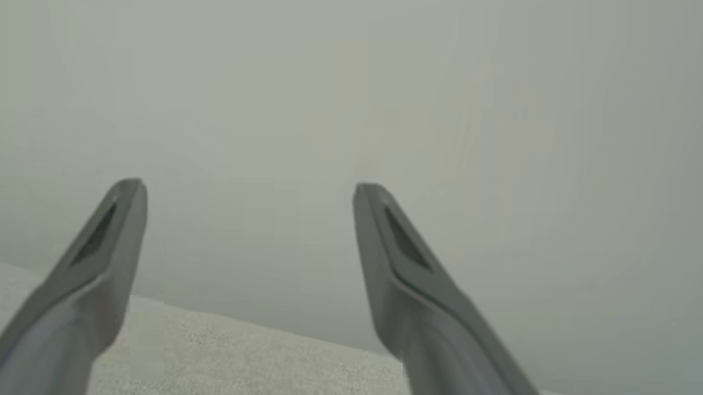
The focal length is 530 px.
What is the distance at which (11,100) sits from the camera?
56.5 cm

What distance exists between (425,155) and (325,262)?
165 mm

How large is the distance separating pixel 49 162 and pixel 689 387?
2.453 ft

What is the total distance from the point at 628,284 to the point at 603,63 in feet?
0.730

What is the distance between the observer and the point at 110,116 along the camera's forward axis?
0.560m

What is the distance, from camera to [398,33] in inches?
19.66

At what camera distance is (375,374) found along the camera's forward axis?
420mm

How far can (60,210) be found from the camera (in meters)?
0.622

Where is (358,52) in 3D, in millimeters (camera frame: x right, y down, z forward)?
(7, -140, 509)

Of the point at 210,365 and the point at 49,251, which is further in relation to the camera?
the point at 49,251

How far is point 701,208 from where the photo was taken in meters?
0.547

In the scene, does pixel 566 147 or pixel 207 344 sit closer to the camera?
pixel 207 344

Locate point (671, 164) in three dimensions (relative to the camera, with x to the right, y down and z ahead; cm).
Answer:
(27.9, -3.2, 53.2)

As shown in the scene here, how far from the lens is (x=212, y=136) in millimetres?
559

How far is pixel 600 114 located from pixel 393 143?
0.180 meters

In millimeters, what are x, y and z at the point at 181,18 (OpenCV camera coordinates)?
(-173, -185, 508)

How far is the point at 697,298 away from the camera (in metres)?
0.584

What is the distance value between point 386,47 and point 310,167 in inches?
5.75

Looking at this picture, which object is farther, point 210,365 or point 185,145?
point 185,145

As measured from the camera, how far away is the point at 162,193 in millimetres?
592

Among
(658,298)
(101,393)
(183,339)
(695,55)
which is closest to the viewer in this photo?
(101,393)

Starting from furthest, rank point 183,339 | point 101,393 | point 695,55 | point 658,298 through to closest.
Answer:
point 658,298 > point 695,55 > point 183,339 > point 101,393
